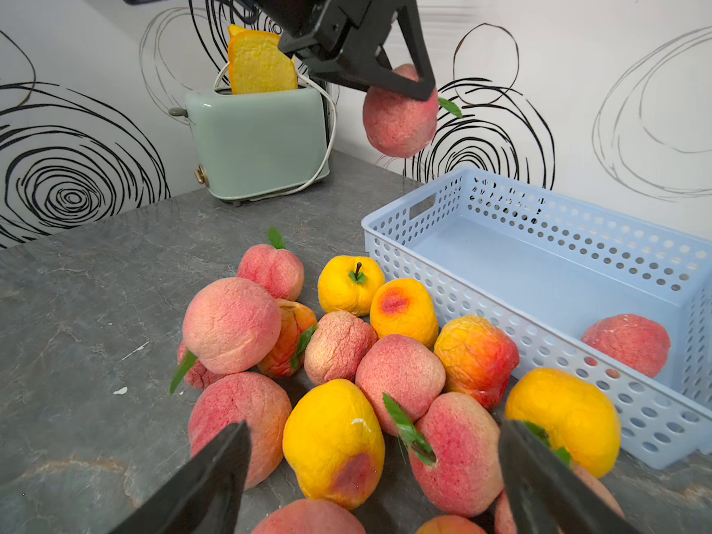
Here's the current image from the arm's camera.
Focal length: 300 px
Decreasing the gripper's distance from the pink peach at column 244, row 396 requires a lateral move to the left.
In image terms, the vertical direction the blue basket at column 519, row 255 must move to reach the leaf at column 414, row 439 is down.
The pink peach at column 244, row 396 lies, in relation to the orange peach at column 477, row 353, on the left side of it in the image.
